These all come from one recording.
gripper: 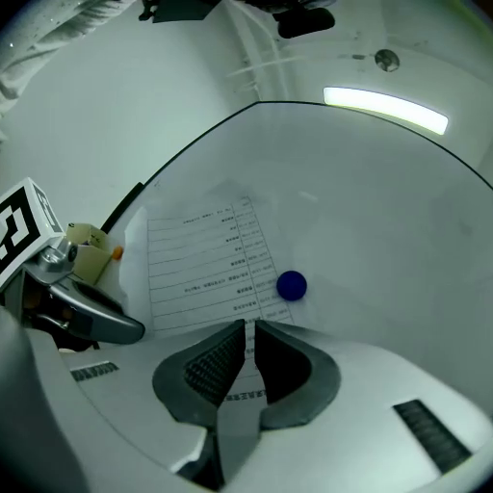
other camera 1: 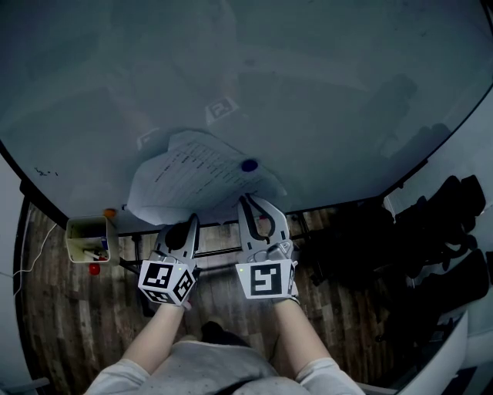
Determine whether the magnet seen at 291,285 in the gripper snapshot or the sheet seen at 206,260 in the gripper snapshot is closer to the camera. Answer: The magnet
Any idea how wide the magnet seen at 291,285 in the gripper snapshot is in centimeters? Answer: 2.8 centimeters
